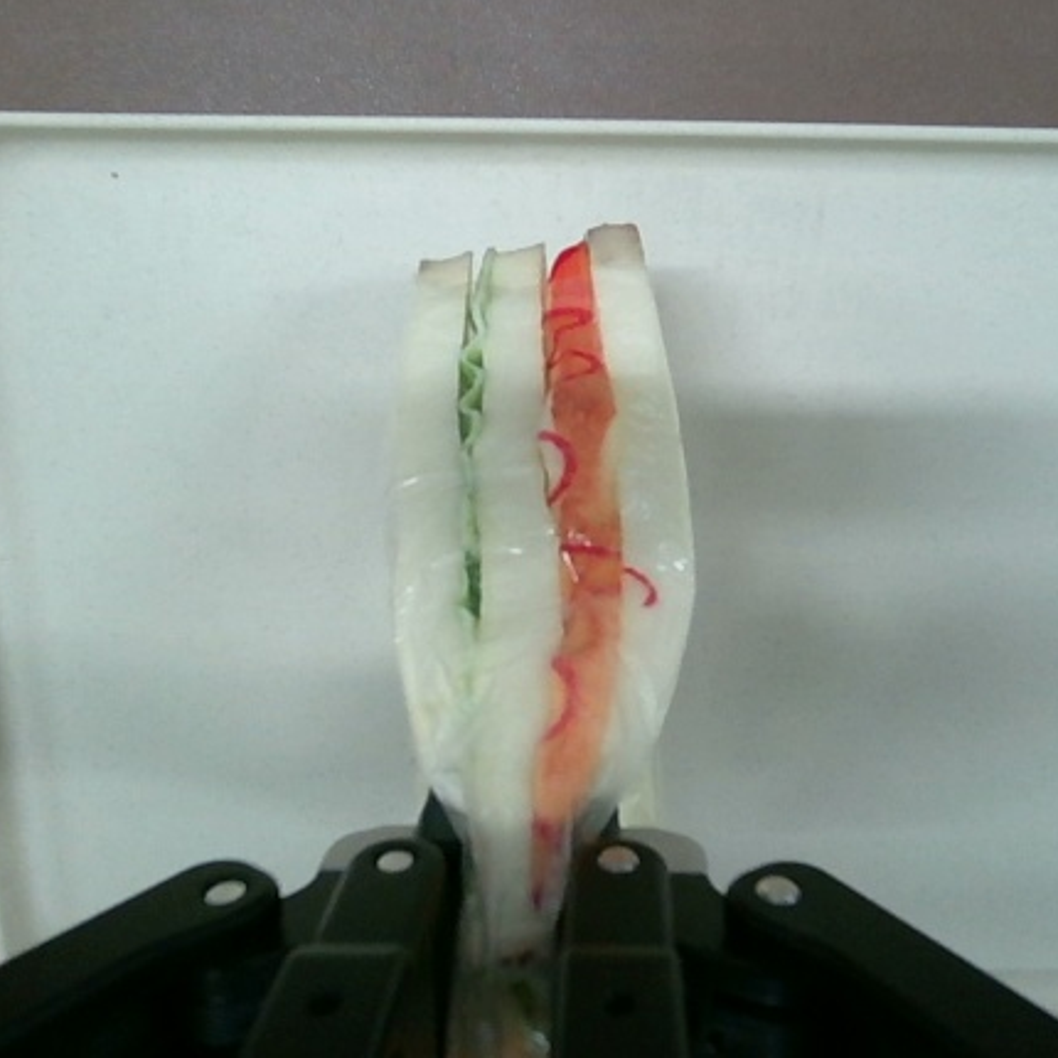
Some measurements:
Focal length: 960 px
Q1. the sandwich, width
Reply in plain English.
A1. I'd say 1.7 inches.

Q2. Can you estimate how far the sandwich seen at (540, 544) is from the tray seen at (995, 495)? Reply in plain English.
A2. roughly 6.7 inches

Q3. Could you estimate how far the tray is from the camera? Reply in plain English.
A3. The tray sits about 10.3 inches away.

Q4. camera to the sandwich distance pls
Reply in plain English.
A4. Somewhere near 5.4 inches.

